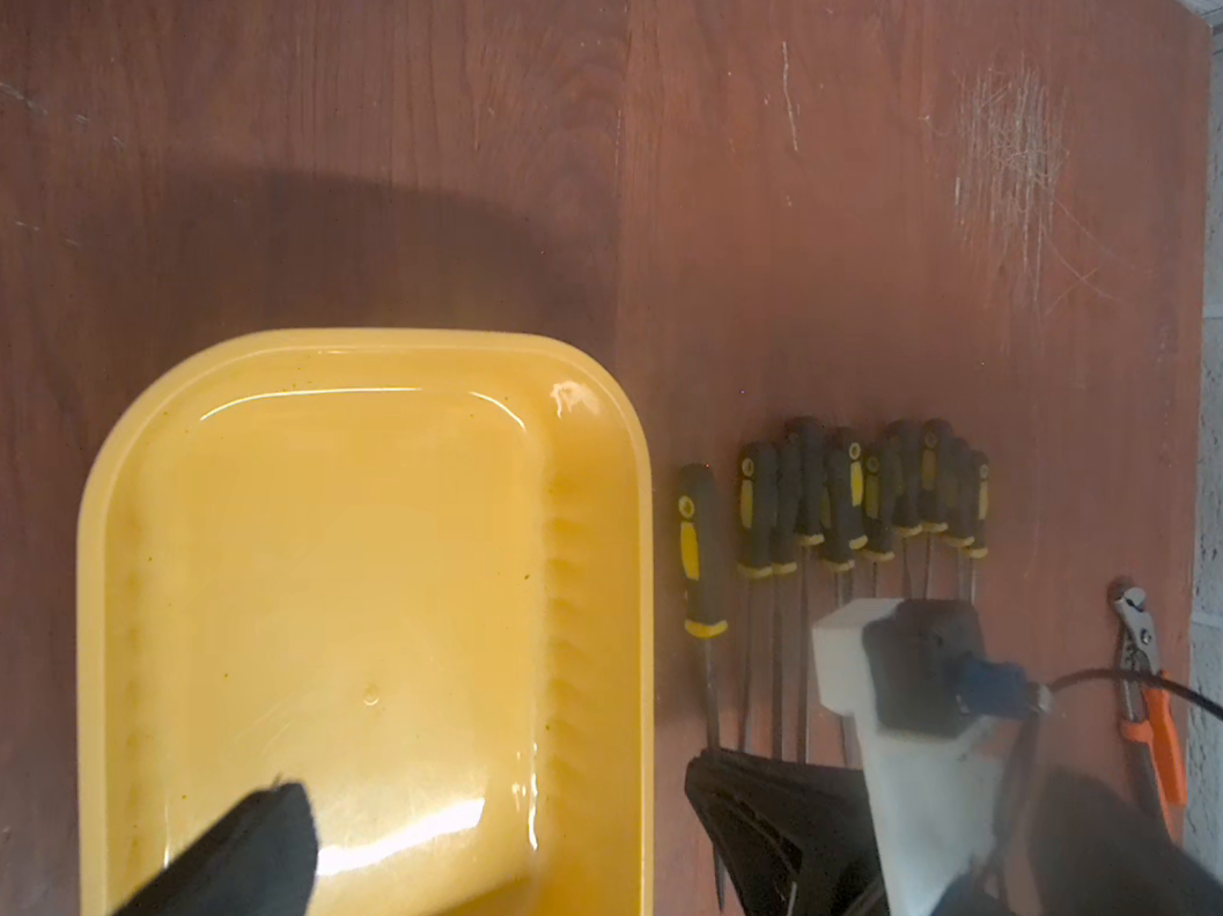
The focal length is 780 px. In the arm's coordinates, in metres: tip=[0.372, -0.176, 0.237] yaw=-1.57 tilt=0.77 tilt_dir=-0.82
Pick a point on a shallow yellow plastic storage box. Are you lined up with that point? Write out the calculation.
Shallow yellow plastic storage box: pixel (368, 508)
Spot straight below the gripper: (326, 532)
Gap right in the picture ~ 0.014 m
Gap up in the picture ~ 0.007 m
Picture right, in the arm's axes = (cos(yaw), sin(yaw)) = (cos(-1.57), sin(-1.57)) = (0.001, -1.000)
Picture up, in the arm's axes = (-sin(yaw), cos(yaw)) = (1.000, 0.001)
Move = gap right * picture right + gap up * picture up = 0.014 * (0.001, -1.000) + 0.007 * (1.000, 0.001) = (0.007, -0.014) m
New position = tip + move = (0.372, -0.176) + (0.007, -0.014) = (0.379, -0.190) m
Distance to move = sqrt(0.007**2 + (-0.014)**2) = 0.016 m
Lined up (within 0.02 m)? 0.016 < 0.02, so yes
